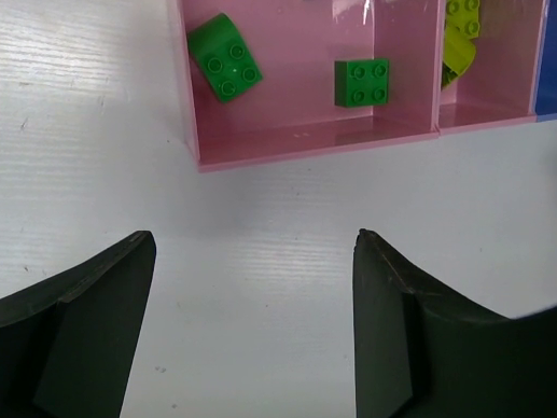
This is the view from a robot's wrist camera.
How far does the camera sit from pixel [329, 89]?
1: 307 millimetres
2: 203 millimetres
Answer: 1
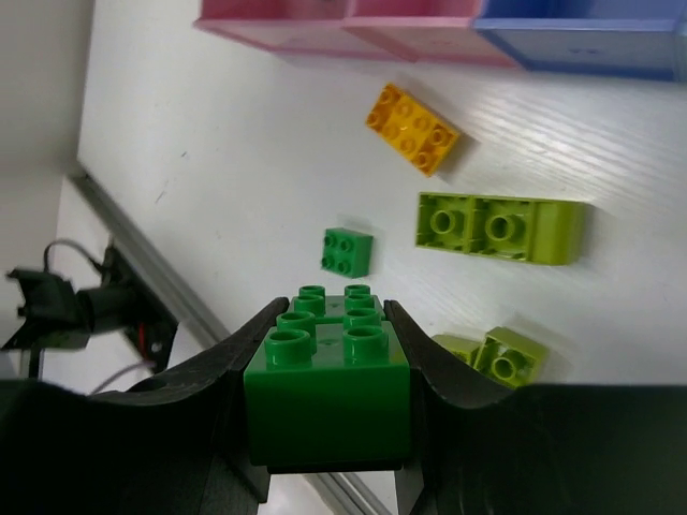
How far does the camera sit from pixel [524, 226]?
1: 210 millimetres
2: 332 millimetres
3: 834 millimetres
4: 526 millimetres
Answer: 1
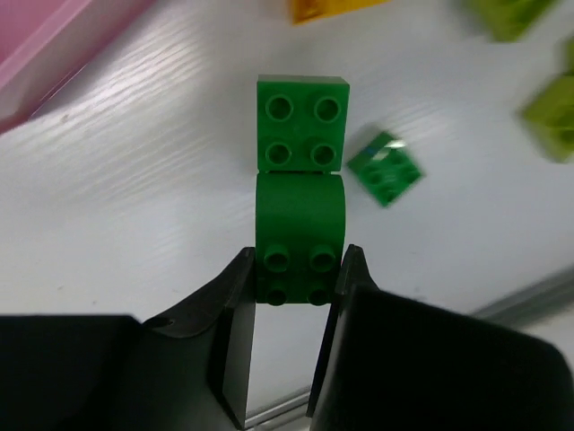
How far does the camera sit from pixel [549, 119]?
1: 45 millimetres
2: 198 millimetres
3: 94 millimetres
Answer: 2
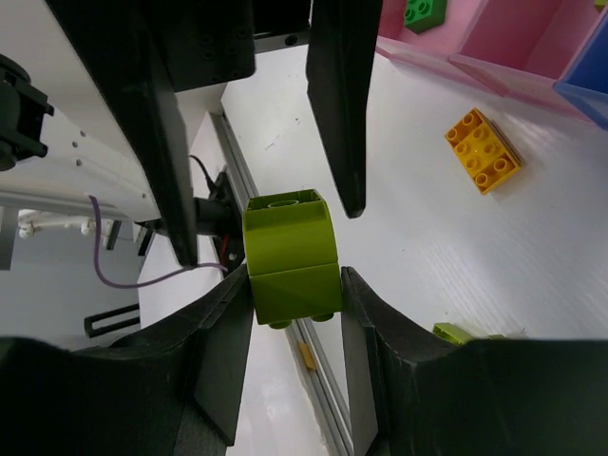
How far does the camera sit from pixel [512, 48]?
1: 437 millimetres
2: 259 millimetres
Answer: 2
